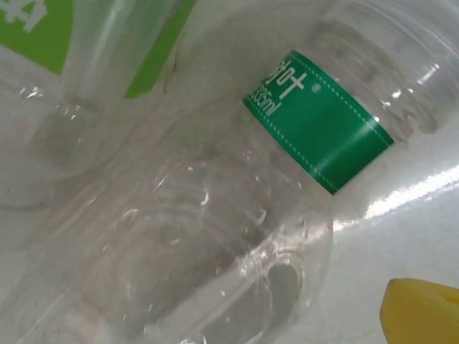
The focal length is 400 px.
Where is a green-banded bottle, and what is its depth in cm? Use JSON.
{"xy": [317, 120], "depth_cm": 8.9}
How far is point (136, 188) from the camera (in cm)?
15.2
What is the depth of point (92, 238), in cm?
16.0
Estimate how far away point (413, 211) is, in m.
0.14
